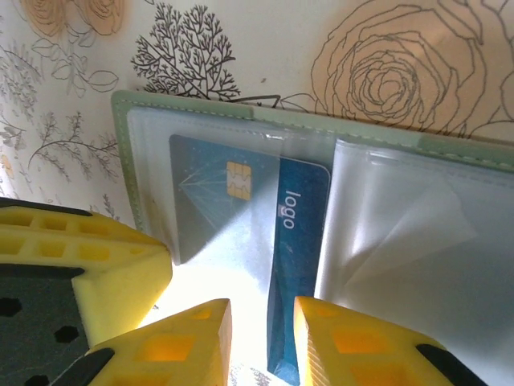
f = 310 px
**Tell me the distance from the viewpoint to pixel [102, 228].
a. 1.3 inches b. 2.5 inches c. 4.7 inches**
c

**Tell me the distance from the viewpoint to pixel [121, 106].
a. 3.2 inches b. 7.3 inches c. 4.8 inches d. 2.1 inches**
c

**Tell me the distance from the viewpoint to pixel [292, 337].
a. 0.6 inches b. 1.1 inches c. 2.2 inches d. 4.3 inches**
d

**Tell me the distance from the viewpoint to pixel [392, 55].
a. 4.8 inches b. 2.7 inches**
b

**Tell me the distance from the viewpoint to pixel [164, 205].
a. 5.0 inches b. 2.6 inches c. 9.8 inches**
a

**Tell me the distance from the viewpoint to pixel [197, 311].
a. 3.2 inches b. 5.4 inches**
a

